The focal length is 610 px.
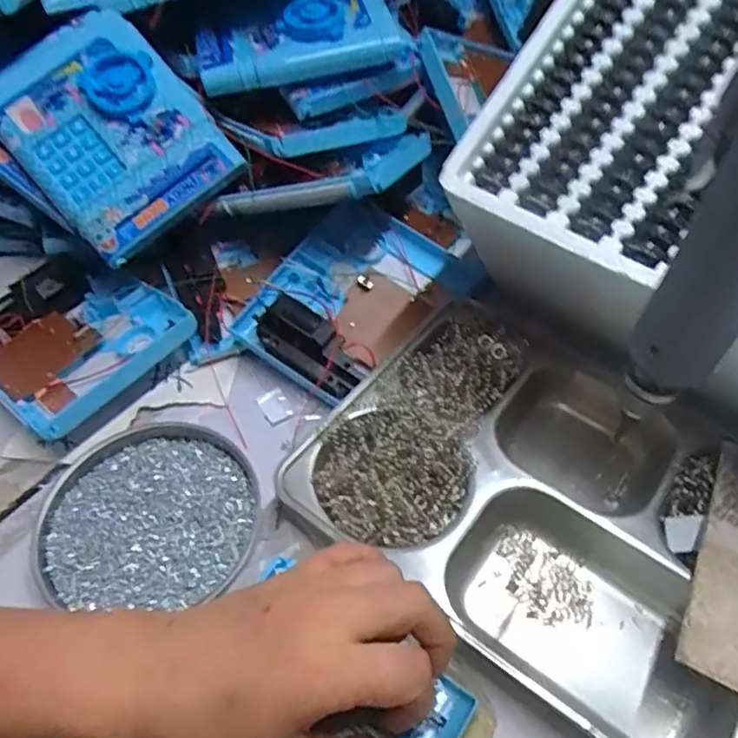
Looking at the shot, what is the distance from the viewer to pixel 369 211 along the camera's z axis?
52.5cm

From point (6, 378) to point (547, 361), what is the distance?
40.3cm

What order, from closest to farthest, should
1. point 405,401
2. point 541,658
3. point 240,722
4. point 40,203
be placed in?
point 240,722 < point 541,658 < point 405,401 < point 40,203

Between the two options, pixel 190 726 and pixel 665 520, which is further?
pixel 665 520

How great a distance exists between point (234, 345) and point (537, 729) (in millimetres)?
332

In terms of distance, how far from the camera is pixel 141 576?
37.9 cm

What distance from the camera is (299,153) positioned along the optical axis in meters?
0.490

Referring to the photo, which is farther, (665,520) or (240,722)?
(665,520)

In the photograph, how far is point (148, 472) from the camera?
1.376ft

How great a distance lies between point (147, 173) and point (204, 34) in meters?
0.153

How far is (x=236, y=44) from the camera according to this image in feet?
1.641

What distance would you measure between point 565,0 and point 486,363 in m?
0.231

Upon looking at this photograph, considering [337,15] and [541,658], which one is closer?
[541,658]

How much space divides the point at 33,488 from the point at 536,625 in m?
0.343

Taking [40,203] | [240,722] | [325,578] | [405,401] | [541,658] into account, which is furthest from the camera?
[40,203]

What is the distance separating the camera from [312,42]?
1.639 ft

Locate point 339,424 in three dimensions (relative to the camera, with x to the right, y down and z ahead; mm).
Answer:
(-20, 37, 412)

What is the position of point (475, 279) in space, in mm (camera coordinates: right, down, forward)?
(90, -76, 516)

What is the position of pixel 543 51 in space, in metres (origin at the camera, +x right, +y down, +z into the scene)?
(0.107, -0.194, 0.372)

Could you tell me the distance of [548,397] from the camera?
0.462 m

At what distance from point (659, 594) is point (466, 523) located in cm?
12.2

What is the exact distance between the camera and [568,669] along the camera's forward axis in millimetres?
347

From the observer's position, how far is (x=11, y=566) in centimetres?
39.5
